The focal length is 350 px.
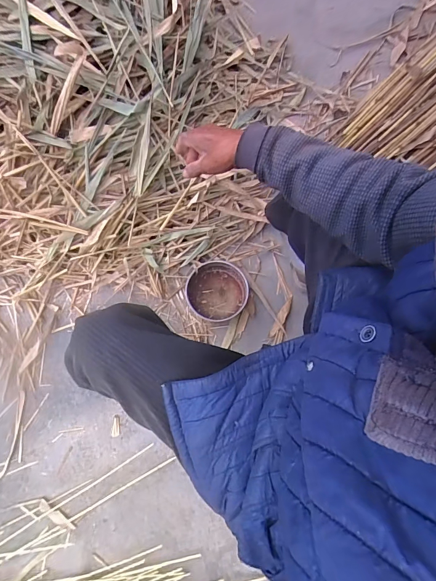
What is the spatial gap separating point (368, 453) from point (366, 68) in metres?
1.20

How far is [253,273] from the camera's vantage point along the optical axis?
3.224 ft

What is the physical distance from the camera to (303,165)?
47.5cm

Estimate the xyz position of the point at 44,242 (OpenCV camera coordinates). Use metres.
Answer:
(-0.460, -0.127, 0.931)

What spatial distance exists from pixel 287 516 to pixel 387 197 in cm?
36.9

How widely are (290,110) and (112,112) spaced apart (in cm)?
50.9

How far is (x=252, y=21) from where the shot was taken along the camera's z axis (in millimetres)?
1076

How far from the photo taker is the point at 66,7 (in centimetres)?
82.6

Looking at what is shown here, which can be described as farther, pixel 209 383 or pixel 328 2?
pixel 328 2

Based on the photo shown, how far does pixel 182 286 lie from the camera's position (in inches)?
38.66

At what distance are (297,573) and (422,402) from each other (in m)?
0.15

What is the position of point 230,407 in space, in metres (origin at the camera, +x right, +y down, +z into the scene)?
(0.017, 0.154, 0.463)

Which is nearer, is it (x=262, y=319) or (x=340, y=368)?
(x=340, y=368)

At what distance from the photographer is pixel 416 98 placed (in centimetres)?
79.7

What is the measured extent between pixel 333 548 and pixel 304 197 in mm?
408

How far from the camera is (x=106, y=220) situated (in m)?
0.87

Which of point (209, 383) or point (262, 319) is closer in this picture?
point (209, 383)

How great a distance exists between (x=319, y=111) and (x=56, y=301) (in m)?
0.92

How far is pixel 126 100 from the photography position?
2.848 feet

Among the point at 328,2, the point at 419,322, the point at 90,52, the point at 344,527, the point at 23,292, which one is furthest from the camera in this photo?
the point at 328,2

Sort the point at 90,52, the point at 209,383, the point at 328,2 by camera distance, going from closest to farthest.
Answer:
the point at 209,383 < the point at 90,52 < the point at 328,2

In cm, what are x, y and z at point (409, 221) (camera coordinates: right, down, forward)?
(21.9, -7.9, 40.2)

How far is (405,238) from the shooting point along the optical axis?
406 millimetres
